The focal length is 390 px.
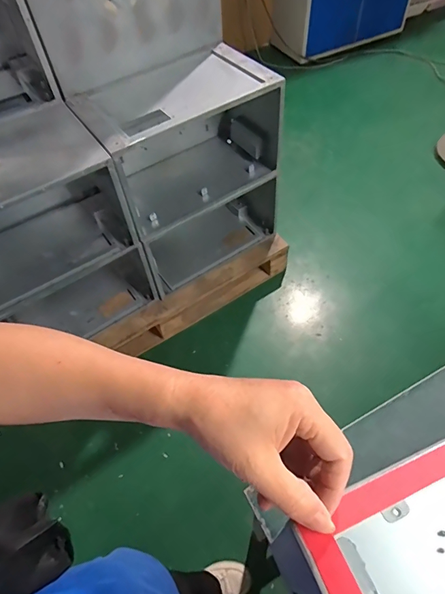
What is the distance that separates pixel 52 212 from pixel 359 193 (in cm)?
144.6

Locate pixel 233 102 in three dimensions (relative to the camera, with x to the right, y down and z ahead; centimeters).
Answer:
(3.1, -53.0, 107.3)

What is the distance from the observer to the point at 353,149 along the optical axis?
214.8cm

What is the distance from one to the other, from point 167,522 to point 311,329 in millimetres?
804

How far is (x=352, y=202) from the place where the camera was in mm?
1948

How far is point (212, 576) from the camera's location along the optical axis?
1.03 metres

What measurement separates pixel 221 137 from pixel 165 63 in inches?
14.62

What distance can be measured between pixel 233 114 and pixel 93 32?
520mm

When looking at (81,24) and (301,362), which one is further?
(301,362)

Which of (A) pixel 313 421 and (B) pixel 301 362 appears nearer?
(A) pixel 313 421

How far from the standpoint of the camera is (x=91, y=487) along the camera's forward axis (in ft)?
3.96

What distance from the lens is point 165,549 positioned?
108.6 centimetres

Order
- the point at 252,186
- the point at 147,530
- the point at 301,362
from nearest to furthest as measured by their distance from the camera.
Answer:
the point at 147,530, the point at 252,186, the point at 301,362

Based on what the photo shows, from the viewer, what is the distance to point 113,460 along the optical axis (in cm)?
124.6

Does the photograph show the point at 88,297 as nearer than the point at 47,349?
No

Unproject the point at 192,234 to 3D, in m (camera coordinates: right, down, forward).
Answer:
(-0.121, -0.249, 1.572)

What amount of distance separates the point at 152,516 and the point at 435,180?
1.95m

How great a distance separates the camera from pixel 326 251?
5.873 ft

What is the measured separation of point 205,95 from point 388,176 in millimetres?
1300

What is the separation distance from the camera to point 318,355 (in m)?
1.45

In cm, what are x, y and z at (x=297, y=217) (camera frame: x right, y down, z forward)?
(36.1, -38.1, 188.8)

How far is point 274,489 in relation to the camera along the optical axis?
201 mm

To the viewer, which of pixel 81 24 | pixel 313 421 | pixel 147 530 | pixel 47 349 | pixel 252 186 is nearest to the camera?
pixel 313 421
